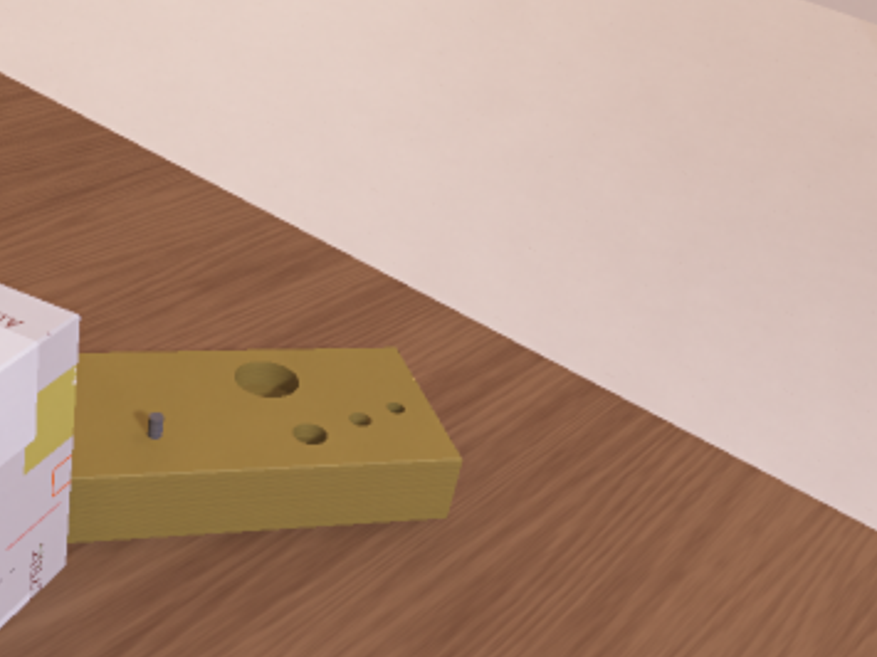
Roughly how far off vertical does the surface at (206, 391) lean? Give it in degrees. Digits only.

90

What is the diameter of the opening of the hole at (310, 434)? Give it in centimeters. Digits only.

1.2

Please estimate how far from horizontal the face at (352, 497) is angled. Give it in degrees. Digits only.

90

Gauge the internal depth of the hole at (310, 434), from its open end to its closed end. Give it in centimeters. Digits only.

0.5

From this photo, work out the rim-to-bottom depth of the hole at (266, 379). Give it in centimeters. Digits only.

0.9

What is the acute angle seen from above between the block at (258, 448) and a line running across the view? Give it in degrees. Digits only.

21

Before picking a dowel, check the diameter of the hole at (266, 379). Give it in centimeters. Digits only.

2.2

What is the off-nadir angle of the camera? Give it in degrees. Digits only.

61

